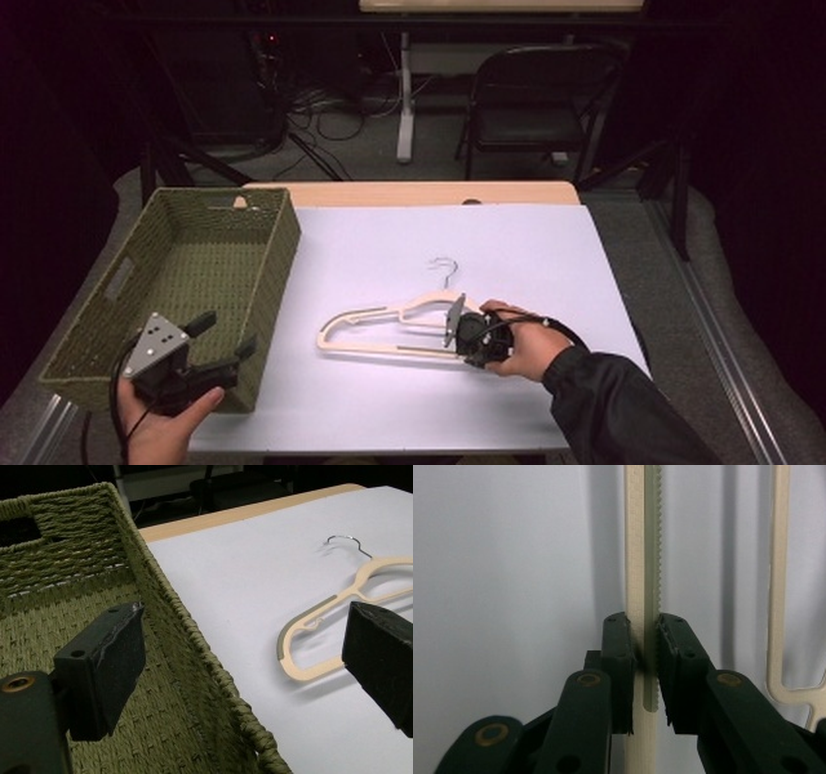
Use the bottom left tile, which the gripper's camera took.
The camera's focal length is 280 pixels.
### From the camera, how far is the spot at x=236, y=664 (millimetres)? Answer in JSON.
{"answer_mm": 281}

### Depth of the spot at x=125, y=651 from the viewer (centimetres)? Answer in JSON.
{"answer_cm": 9.0}

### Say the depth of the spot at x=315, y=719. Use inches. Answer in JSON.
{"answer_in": 9.2}

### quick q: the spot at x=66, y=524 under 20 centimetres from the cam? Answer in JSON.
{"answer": false}

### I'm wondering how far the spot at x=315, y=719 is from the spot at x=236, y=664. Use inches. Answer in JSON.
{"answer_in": 3.5}

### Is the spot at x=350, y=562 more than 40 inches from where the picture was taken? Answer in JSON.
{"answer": false}

